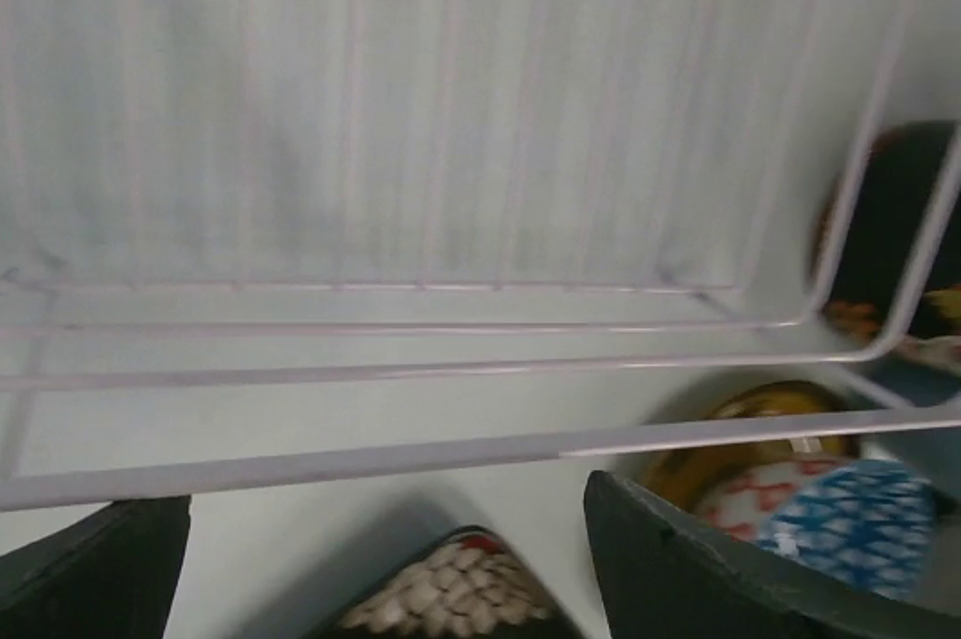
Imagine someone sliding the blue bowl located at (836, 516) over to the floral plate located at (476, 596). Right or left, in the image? left
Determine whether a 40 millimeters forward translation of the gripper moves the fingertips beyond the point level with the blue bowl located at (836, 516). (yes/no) no
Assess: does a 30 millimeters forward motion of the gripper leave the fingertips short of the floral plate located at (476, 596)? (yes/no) yes
